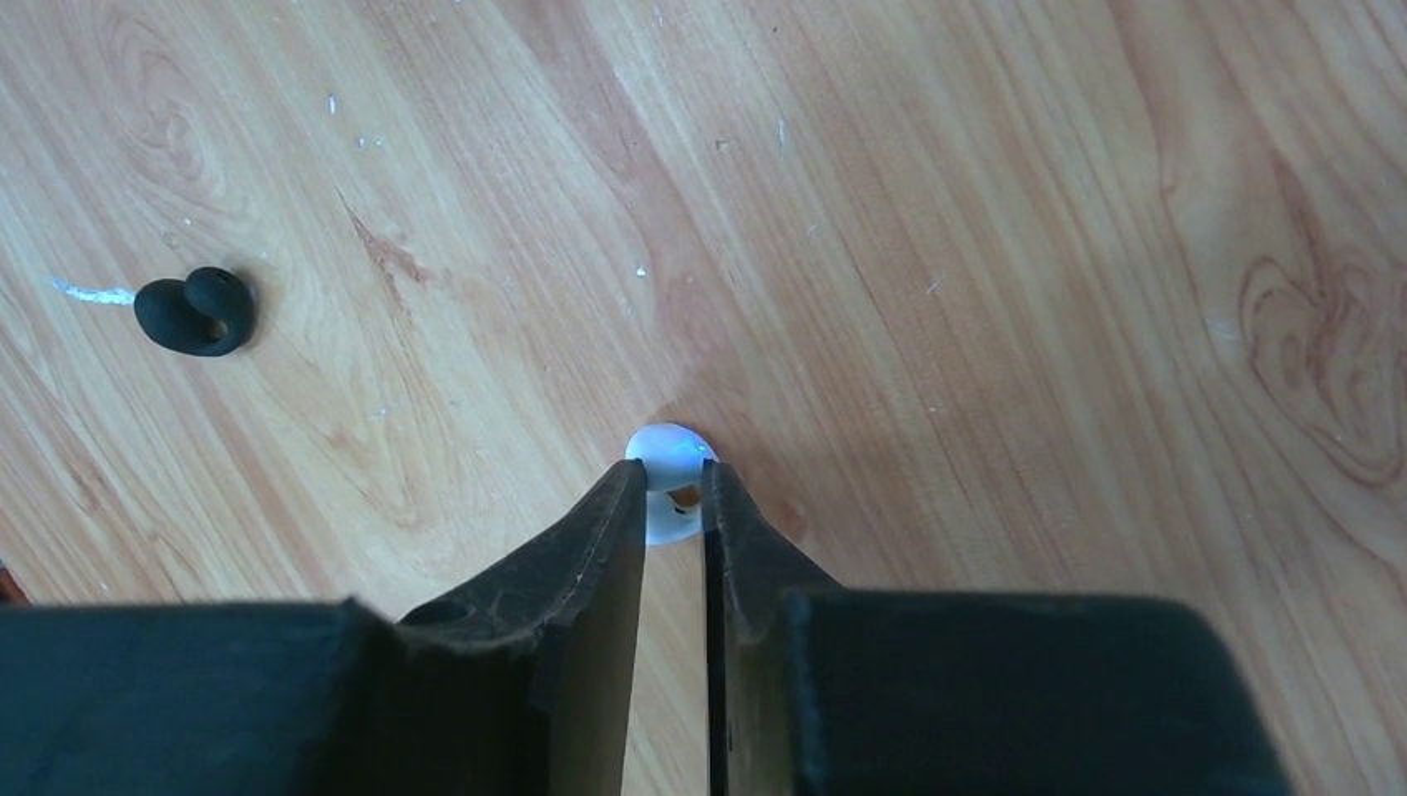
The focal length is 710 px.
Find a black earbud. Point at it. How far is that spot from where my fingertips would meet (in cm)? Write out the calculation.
Where the fingertips would meet: pixel (667, 480), depth ≈ 14.9 cm
Black earbud: pixel (198, 310), depth ≈ 18.1 cm
Ahead = object depth - fingertip depth = 18.1 - 14.9 = 3.2 cm
Right of the fingertips ≈ -12.2 cm
Down from the fingertips ≈ -3.9 cm
Distance = √(ahead² + right² + down²) = √(3.2² + (-12.2)² + (-3.9)²) = 13.2 cm
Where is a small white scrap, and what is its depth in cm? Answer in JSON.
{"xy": [110, 297], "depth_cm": 19.7}
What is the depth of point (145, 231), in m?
0.187
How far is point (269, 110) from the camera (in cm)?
16.7
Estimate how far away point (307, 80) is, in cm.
16.2
